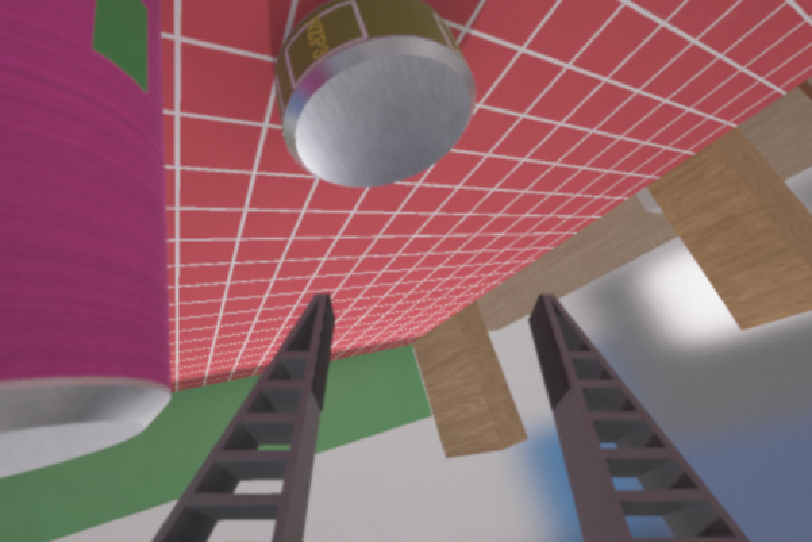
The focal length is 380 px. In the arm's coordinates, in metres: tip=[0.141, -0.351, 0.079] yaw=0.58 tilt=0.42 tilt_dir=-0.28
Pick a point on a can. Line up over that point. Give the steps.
Can: pixel (372, 89)
Going straight down, the gripper lands at: (369, 111)
Gap right in the picture ≈ 0.002 m
Gap up in the picture ≈ 0.011 m
Picture right, in the arm's axes = (cos(yaw), sin(yaw)) = (cos(0.58), sin(0.58)) = (0.836, 0.548)
Picture up, in the arm's axes = (-sin(yaw), cos(yaw)) = (-0.548, 0.836)
Move = gap right × picture right + gap up × picture up = 0.002 × (0.836, 0.548) + 0.011 × (-0.548, 0.836) = (-0.004, 0.010) m
New position = tip + move = (0.141, -0.351) + (-0.004, 0.010) = (0.137, -0.341) m
Distance to move = √((-0.004)² + 0.010²) = 0.011 m
Already lined up (within 0.02 m)? 0.011 < 0.02, so yes
